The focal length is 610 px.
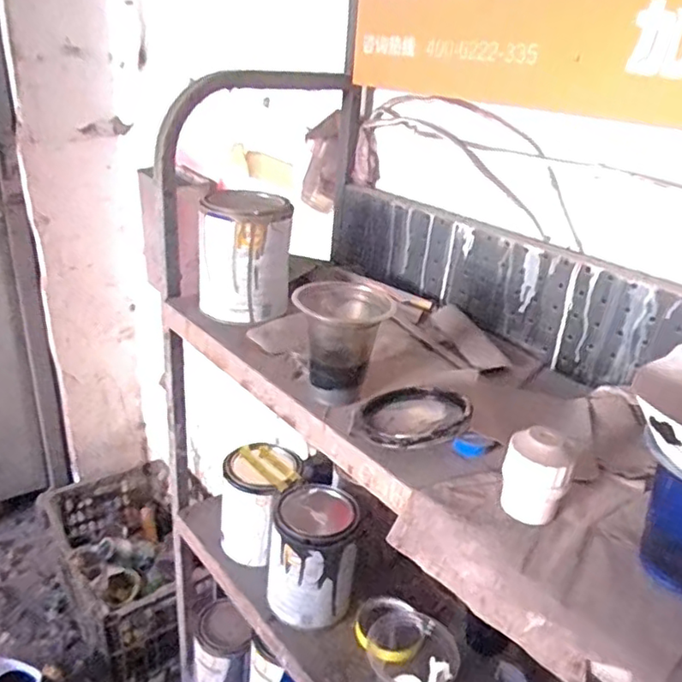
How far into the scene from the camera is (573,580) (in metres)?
0.404

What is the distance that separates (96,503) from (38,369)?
47.7 cm

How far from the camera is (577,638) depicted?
0.372 m

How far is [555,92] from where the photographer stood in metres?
0.623

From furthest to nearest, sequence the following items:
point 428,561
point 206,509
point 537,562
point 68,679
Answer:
1. point 68,679
2. point 206,509
3. point 428,561
4. point 537,562

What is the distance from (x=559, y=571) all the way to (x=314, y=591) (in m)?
0.399

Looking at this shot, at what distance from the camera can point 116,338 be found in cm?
204.9

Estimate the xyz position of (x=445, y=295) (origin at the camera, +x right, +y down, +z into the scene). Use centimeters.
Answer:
(13.5, -5.9, 79.3)

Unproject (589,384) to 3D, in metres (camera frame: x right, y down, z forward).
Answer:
(0.267, 0.046, 0.657)

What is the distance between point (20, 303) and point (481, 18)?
169.0cm

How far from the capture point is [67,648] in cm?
170.5

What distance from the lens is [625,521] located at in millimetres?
456

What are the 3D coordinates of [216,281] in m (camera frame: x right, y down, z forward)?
(-0.150, -0.072, 0.738)

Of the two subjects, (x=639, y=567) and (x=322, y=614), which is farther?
(x=322, y=614)

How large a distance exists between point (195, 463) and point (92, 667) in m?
0.579

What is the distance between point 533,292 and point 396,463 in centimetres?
29.7

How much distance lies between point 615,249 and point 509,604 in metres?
0.391

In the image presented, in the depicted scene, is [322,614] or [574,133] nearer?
[574,133]

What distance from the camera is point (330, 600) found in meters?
0.747

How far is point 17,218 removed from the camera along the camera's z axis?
1.799 m

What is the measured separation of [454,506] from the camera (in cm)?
46.4

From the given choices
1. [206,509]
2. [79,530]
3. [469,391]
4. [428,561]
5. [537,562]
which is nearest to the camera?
[537,562]

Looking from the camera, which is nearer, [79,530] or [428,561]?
[428,561]
